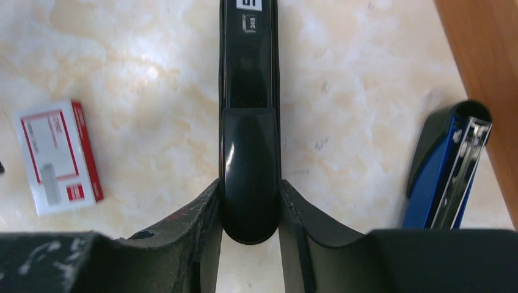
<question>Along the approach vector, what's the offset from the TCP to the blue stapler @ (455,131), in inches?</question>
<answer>1.0 inches</answer>
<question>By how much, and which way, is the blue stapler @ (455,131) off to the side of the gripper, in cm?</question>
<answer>right by 11.9 centimetres</answer>
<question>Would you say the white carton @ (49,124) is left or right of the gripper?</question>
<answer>left</answer>
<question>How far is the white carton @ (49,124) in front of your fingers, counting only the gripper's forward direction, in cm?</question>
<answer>3.6 centimetres</answer>
